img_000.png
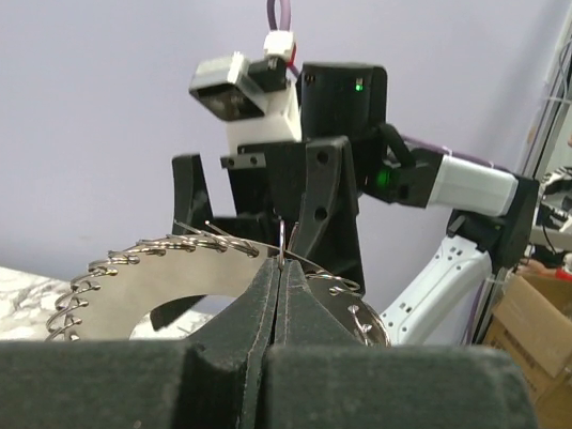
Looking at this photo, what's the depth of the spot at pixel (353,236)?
Estimated at 25.6 centimetres.
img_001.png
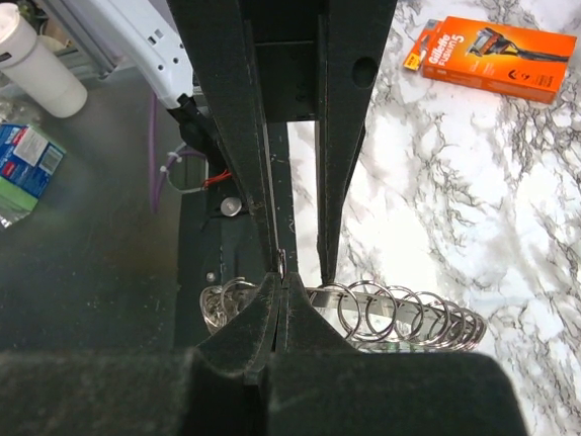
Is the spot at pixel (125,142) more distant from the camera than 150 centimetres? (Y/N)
N
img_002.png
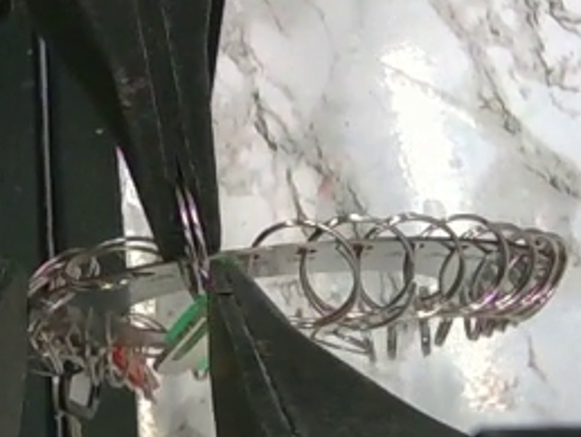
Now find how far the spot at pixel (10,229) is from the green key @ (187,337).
~23.3 centimetres
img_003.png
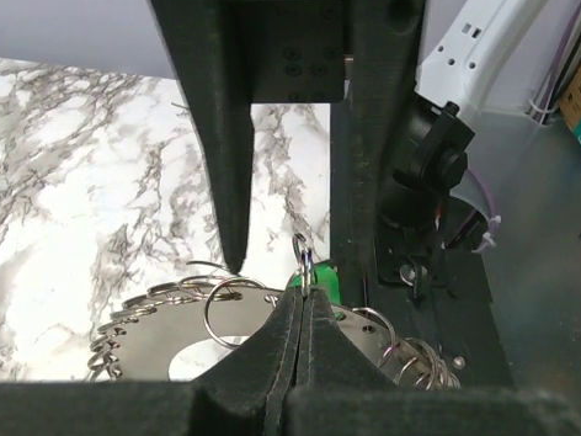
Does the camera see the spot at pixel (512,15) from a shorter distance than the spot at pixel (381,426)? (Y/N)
N
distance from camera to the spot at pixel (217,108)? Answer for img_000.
28.5 centimetres or so.
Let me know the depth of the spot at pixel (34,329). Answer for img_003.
Approximately 40.3 centimetres.
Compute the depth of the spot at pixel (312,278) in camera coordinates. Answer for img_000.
The spot at pixel (312,278) sits about 14.9 centimetres away.
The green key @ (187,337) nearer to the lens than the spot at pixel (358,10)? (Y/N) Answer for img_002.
Y
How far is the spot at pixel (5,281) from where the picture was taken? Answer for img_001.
That's 59.4 centimetres.
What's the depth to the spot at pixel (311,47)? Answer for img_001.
It's 13.9 centimetres away.
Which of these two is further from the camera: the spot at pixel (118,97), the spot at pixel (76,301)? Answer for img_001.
My answer is the spot at pixel (118,97).
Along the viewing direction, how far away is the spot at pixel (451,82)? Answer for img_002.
Somewhere near 39.9 centimetres.
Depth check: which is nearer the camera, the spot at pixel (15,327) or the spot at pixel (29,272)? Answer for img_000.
The nearer one is the spot at pixel (15,327).
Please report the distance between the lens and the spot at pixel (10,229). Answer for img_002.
39.5 centimetres from the camera.
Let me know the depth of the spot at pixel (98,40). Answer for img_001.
Estimated at 71.7 centimetres.
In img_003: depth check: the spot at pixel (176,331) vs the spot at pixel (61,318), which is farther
That would be the spot at pixel (61,318).
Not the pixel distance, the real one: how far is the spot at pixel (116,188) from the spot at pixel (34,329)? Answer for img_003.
Close to 17.9 centimetres.
